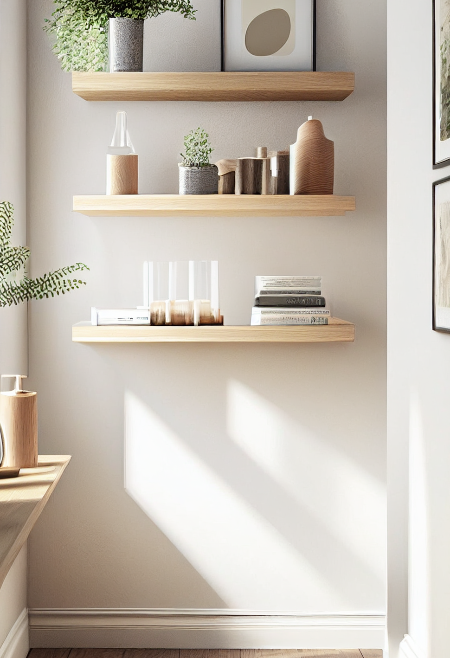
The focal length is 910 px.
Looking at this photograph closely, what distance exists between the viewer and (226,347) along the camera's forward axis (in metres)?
3.18

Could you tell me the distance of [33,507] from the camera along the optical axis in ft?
5.85

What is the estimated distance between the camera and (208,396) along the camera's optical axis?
3.19m

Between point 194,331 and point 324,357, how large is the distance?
0.51 metres

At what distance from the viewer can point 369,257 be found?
10.5 ft

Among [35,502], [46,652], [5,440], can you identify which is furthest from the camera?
[46,652]

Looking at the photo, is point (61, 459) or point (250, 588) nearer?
point (61, 459)

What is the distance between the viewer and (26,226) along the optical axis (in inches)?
124

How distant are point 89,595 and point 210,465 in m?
0.62

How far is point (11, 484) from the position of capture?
6.57ft

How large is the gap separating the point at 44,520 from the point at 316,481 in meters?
0.96

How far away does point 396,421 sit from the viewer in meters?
2.81

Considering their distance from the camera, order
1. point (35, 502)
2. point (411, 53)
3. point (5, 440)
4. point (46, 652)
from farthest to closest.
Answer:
point (46, 652), point (411, 53), point (5, 440), point (35, 502)

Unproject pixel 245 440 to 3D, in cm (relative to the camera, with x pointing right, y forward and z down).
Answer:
(7, 320, 39)

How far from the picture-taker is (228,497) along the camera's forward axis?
3204mm

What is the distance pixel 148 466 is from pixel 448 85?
5.48ft

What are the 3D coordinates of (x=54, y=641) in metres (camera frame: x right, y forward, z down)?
(-0.59, 3.19, 1.08)

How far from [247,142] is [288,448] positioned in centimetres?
108

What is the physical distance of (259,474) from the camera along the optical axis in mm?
3202

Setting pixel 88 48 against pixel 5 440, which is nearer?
pixel 5 440

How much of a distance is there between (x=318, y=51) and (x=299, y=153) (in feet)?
1.49

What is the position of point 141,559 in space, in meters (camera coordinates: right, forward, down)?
(-0.29, 3.21, 0.80)
